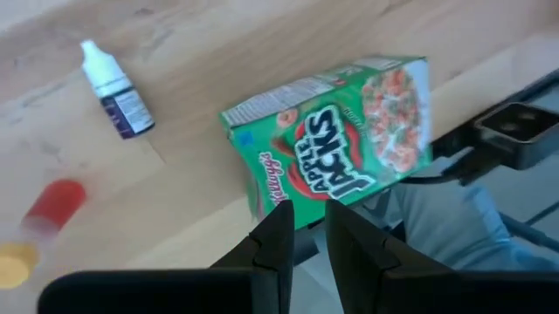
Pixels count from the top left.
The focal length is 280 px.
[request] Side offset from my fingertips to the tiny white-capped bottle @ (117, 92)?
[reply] Left by 4 in.
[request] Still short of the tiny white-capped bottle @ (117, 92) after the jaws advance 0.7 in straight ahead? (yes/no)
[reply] Yes.
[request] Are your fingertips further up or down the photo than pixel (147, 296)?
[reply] Up.
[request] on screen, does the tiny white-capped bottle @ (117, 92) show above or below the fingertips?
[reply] Above.
